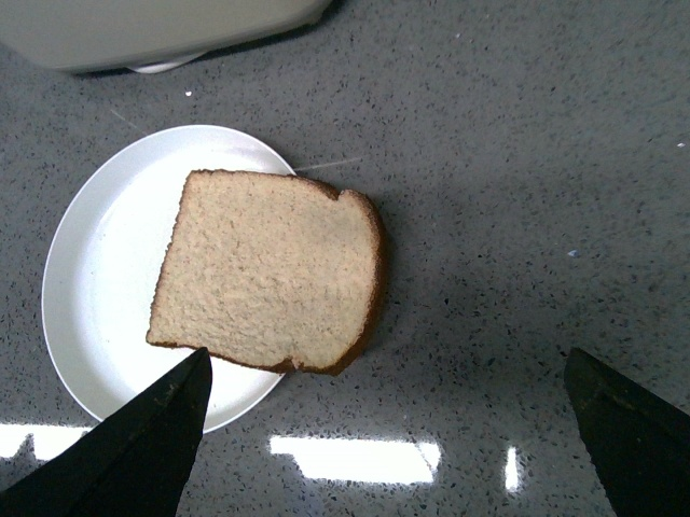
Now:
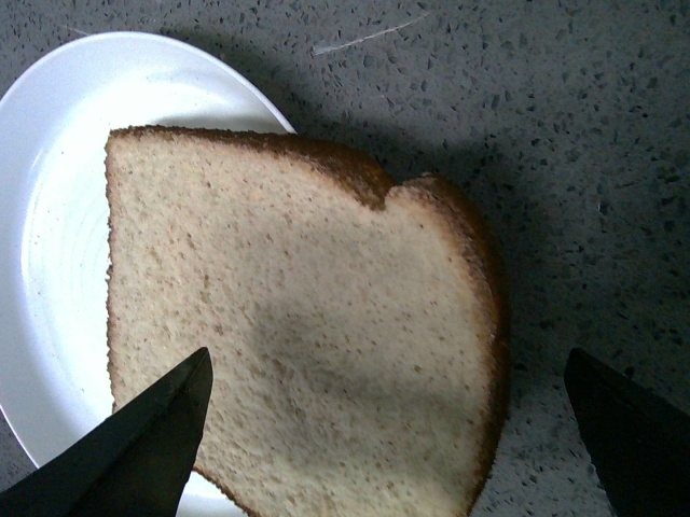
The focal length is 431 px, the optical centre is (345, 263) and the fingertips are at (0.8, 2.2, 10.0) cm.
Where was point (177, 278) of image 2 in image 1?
[218, 245]
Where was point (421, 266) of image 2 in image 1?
[350, 223]
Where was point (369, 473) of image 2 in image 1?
[318, 324]
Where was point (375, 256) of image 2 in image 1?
[331, 221]
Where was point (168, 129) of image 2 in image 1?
[230, 170]
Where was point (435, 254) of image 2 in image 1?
[356, 217]
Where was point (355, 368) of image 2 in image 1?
[317, 273]
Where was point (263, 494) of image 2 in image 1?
[255, 354]
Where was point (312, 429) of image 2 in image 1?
[290, 308]
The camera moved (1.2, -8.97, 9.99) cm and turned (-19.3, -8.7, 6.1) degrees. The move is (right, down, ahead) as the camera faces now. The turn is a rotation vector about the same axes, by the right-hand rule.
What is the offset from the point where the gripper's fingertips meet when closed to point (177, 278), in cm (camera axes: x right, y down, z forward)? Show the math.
Match in image 1: (218, 245)
Lens distortion: small
Without the rotation = (218, 245) rotated by (19.3, 8.7, -6.1) degrees = (272, 106)
Parallax in y = 106 - 278 = -172 px
Pixels from centre = 106 - 263 = -157 px
Depth = (focal length × move down - pixels from centre × move ahead) / parallax = (431 × (-8.97) - (-157) × 9.99) / (-172) = (-3866.07 - (-1568.43)) / (-172) = -2297.64 / (-172) = 13.4 cm
Right of the camera = (x - centre x) × depth / focal length = (177 - 345) × 13.4 / 431 = -5.2 cm
Down from the camera = (y - centre y) × depth / focal length = (278 - 263) × 13.4 / 431 = 0.5 cm
Offset = (right, down, depth) - fingertips = (-5.2, 0.5, 13.4) - (0.8, 2.2, 10.0) = (-6.0, -1.7, 3.4) cm
Between the fingers? no
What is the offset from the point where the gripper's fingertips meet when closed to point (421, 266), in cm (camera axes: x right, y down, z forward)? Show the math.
Match in image 1: (350, 223)
Lens distortion: small
Without the rotation = (350, 223) rotated by (19.3, 8.7, -6.1) degrees = (407, 60)
Parallax in y = 60 - 266 = -206 px
Pixels from centre = 60 - 263 = -203 px
Depth = (focal length × move down - pixels from centre × move ahead) / parallax = (431 × (-8.97) - (-203) × 9.99) / (-206) = (-3866.07 - (-2027.97)) / (-206) = -1838.1 / (-206) = 8.9 cm
Right of the camera = (x - centre x) × depth / focal length = (421 - 345) × 8.9 / 431 = 1.6 cm
Down from the camera = (y - centre y) × depth / focal length = (266 - 263) × 8.9 / 431 = 0.1 cm
Offset = (right, down, depth) - fingertips = (1.6, 0.1, 8.9) - (0.8, 2.2, 10.0) = (0.8, -2.1, -1.1) cm
Between the fingers? no
